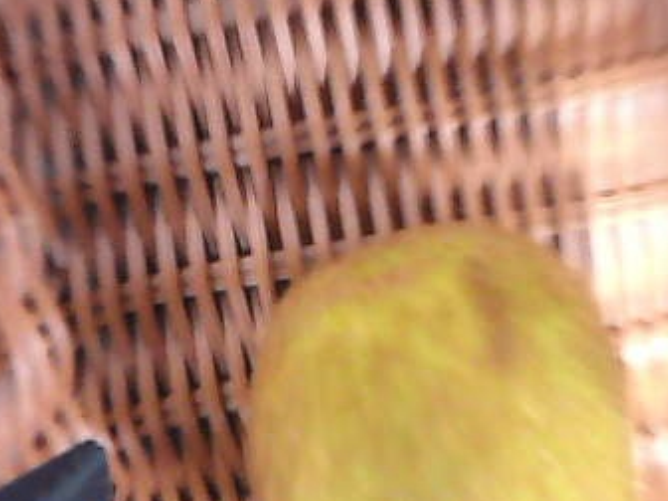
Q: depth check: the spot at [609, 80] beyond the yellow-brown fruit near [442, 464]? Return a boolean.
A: true
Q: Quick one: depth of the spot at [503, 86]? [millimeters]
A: 152mm, roughly.
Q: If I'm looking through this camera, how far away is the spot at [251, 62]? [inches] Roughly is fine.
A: Roughly 6in.
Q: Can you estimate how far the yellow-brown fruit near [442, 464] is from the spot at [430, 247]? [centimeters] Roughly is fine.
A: That's roughly 3cm.
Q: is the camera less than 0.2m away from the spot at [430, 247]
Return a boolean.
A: true
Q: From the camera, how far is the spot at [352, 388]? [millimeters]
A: Depth: 111mm.
